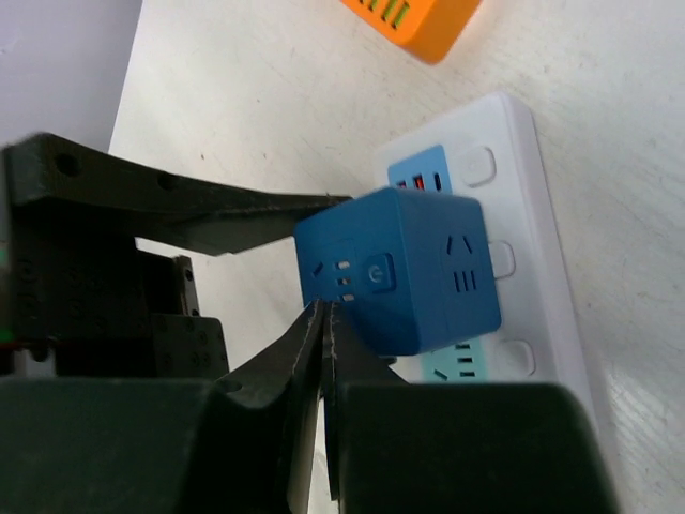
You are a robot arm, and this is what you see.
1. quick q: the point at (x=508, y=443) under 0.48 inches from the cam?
nope
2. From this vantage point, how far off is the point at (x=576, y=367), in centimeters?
It's about 17.5 centimeters away.
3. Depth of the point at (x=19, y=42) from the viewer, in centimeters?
I'd say 51.8 centimeters.
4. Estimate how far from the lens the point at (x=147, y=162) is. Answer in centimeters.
I'd say 52.4 centimeters.
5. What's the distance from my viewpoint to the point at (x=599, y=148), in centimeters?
Roughly 17.8 centimeters from the viewpoint.
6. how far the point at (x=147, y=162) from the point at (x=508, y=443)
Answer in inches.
They're about 22.6 inches apart.
